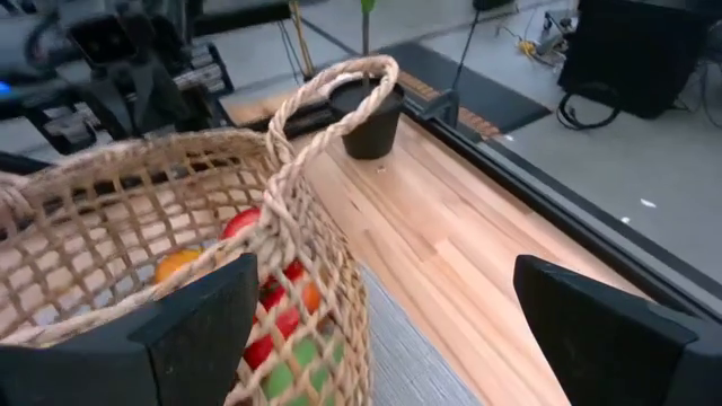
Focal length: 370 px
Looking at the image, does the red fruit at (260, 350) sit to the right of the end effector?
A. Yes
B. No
B. No
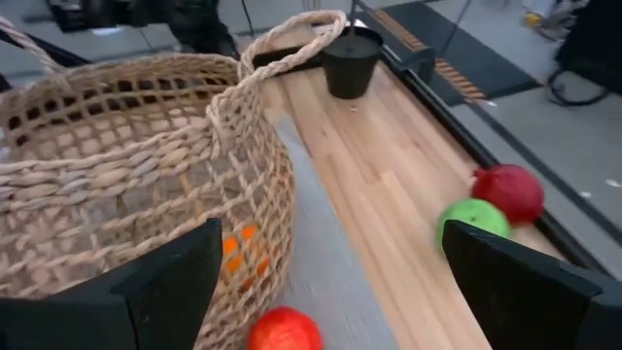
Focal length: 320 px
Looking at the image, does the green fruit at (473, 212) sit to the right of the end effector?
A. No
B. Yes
B. Yes
